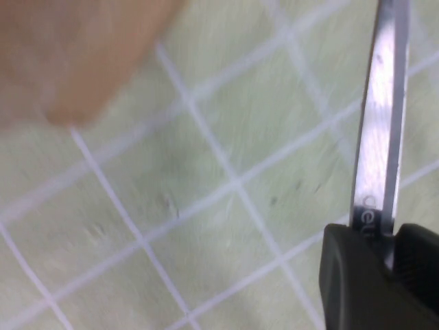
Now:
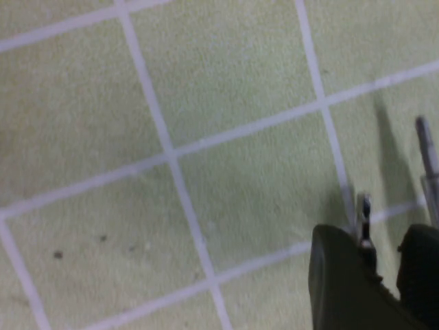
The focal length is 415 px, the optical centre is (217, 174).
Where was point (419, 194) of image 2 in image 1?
out of view
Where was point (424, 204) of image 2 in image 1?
out of view
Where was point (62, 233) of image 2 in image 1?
[272, 187]
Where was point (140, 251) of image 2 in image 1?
[322, 190]
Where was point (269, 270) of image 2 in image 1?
[412, 188]
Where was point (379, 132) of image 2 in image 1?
out of view
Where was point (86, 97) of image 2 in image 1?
[269, 101]
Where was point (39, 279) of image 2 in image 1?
[265, 218]
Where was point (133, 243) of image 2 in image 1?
[316, 186]
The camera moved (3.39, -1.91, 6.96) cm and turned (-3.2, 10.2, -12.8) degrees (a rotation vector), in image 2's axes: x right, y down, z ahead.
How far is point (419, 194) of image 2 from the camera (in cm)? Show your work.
Same point in image 1: out of view, so can't triangulate
Depth by eye: about 13.5 cm
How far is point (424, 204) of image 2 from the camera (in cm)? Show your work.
Same point in image 1: out of view, so can't triangulate
Depth by eye: about 13.5 cm
